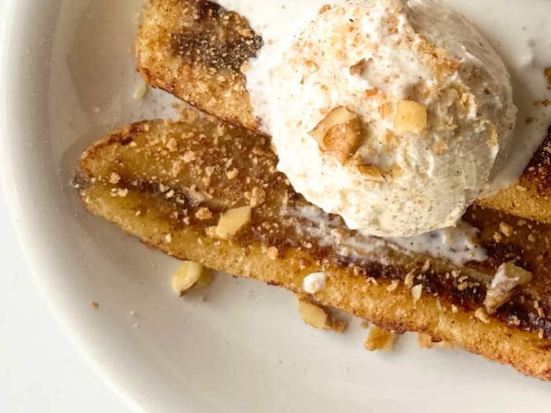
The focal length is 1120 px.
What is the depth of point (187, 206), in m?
0.26
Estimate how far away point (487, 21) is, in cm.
24.6
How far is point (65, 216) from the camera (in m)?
0.26
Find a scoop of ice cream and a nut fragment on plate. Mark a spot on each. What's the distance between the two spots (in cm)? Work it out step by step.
Scoop of ice cream: pixel (392, 112), depth ≈ 21.9 cm
Nut fragment on plate: pixel (339, 133), depth ≈ 21.9 cm
Difference across the image ≈ 1.1 cm
Depth difference = 21.9 - 21.9 = 0.0 cm
Straight-line distance = sqrt(difference across the image^2 + depth difference^2) = sqrt(1.1^2 + 0.0^2) = 1.1 cm
